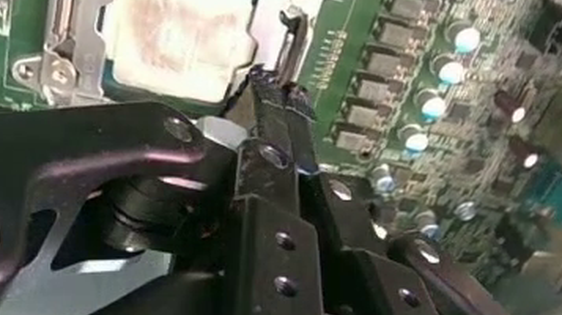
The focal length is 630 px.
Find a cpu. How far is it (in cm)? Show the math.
Position in the image: (180, 37)
Endpoints: (105, 18), (254, 45)
Size in the image = sqrt((254 - 105)^2 + (45 - 18)^2) = 151 px
Actual size: about 4.8 cm
Depth = focal length * actual size / size in the image = 630 * 4.8 / 151 = 20.0 cm
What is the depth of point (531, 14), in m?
0.207
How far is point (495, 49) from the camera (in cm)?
21.4
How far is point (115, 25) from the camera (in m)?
0.196
